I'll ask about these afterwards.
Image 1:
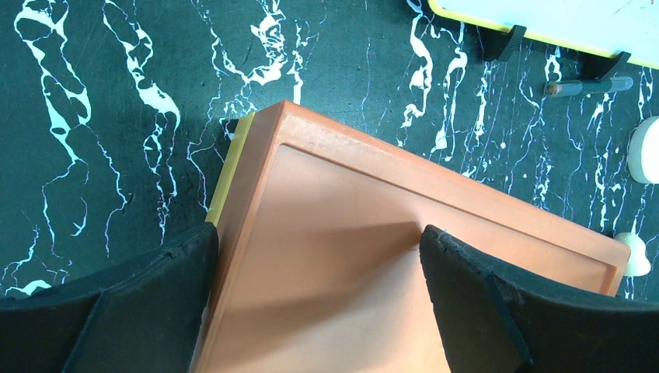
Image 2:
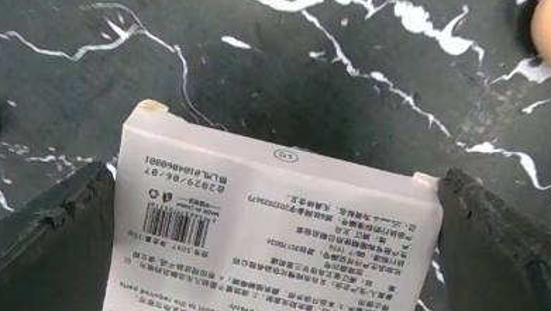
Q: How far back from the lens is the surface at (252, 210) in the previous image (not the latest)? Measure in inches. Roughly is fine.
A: approx. 5 in
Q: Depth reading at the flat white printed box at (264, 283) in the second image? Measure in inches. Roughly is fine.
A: approx. 6 in
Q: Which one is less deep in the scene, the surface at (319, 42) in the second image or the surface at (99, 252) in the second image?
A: the surface at (99, 252) in the second image
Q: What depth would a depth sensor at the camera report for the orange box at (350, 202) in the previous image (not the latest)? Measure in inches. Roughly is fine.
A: approx. 5 in
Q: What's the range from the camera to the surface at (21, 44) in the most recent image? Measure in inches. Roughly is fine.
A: approx. 9 in
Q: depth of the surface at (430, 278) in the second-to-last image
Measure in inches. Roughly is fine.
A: approx. 5 in
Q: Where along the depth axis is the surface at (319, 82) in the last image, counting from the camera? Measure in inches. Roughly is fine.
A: approx. 8 in
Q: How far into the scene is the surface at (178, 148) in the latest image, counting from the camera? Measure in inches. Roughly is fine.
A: approx. 5 in
